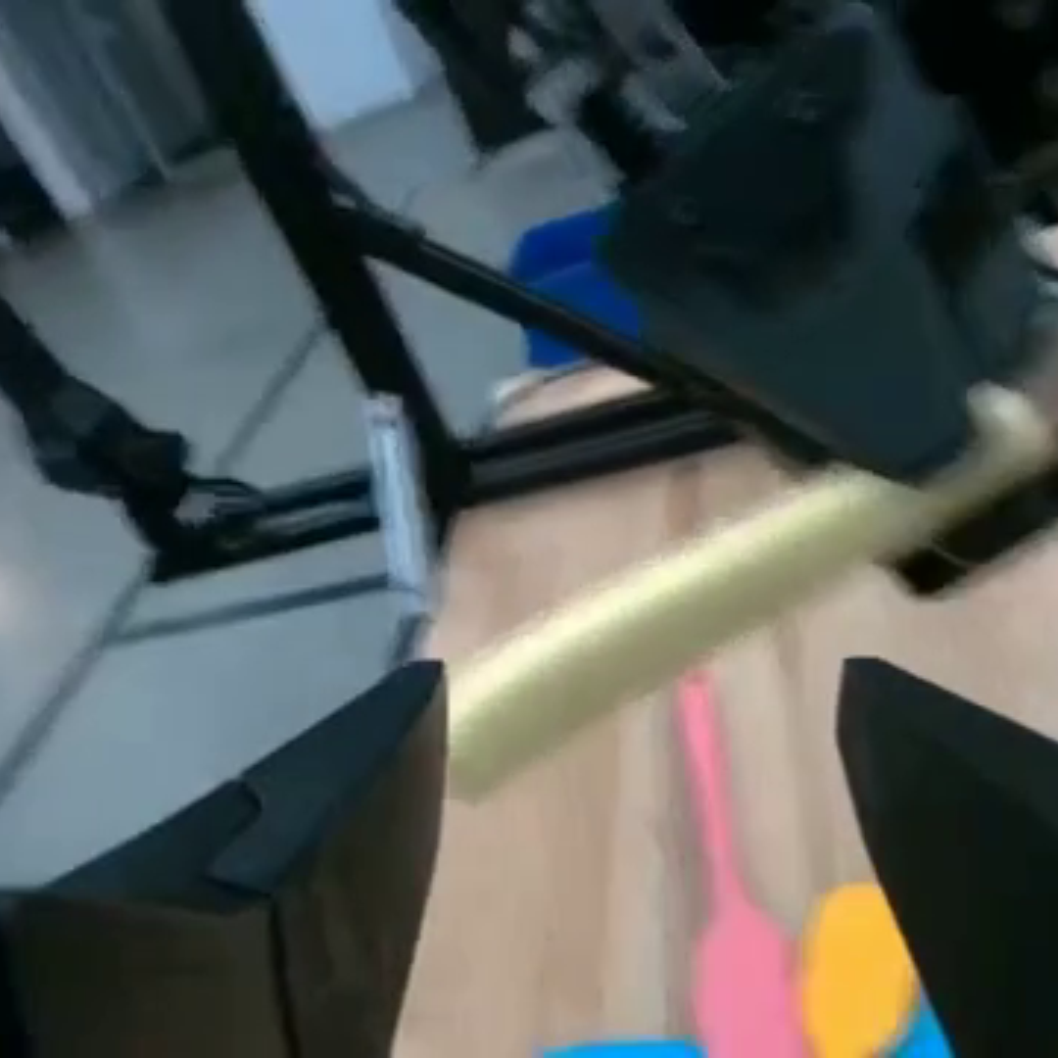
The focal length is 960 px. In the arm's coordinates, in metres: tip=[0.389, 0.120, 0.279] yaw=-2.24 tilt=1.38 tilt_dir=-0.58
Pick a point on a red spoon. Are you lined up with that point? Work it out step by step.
Red spoon: at (736, 997)
Spot straight below the gripper: below the picture
Offset right in the picture ~ -0.048 m
Offset up in the picture ~ 0.127 m
Picture right, in the arm's axes = (cos(yaw), sin(yaw)) = (cos(-2.24), sin(-2.24)) = (-0.620, -0.784)
Picture up, in the arm's axes = (-sin(yaw), cos(yaw)) = (0.784, -0.620)
Move = offset right * picture right + offset up * picture up = -0.048 * (-0.620, -0.784) + 0.127 * (0.784, -0.620) = (0.129, -0.041) m
Goal = tip + move = (0.389, 0.120) + (0.129, -0.041) = (0.518, 0.079) m
Distance to move = sqrt(0.129**2 + (-0.041)**2) = 0.135 m
Lined up (within 0.02 m)? 0.135 >= 0.02, so no
